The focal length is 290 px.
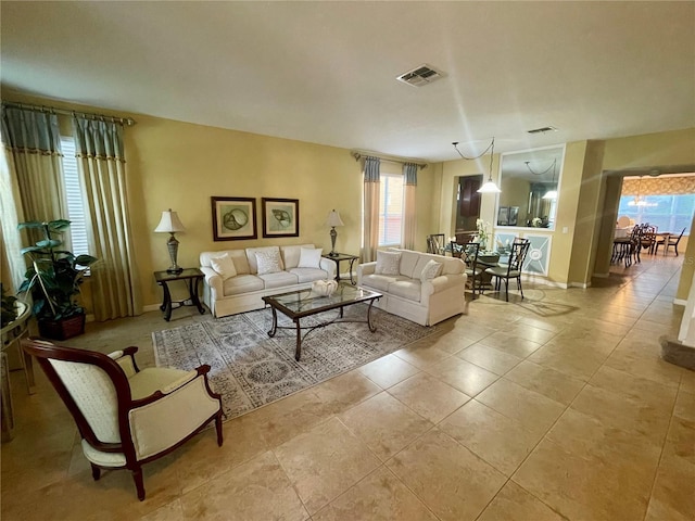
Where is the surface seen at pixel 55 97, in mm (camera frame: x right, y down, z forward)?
(-3379, -1894, 3334)

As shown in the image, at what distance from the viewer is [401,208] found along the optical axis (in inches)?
283

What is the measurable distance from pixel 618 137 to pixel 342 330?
5.77 m

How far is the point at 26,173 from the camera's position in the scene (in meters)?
3.23

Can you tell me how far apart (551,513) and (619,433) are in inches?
38.7

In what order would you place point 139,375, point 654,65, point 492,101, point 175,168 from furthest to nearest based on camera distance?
point 175,168 → point 492,101 → point 654,65 → point 139,375

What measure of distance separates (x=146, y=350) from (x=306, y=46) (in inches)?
131

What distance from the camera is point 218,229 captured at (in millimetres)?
4711

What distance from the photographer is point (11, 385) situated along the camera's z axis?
8.19 feet

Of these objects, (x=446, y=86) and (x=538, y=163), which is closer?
(x=446, y=86)

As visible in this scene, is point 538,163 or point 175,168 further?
point 538,163

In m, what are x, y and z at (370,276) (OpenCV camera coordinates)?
(0.36, 0.25, 4.50)

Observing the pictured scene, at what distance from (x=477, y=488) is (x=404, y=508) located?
436 millimetres

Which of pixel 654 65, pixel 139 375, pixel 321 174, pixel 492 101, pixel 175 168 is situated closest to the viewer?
pixel 139 375

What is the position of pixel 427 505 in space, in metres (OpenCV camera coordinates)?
(0.42, 1.28, 1.50)

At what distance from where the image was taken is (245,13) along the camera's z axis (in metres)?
1.92

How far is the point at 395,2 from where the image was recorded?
1.80 m

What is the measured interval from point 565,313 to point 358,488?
13.7ft

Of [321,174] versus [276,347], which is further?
[321,174]

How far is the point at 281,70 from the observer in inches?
104

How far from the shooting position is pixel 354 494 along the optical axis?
1558 mm

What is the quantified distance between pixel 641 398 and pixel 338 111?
419cm

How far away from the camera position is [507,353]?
3.06 metres
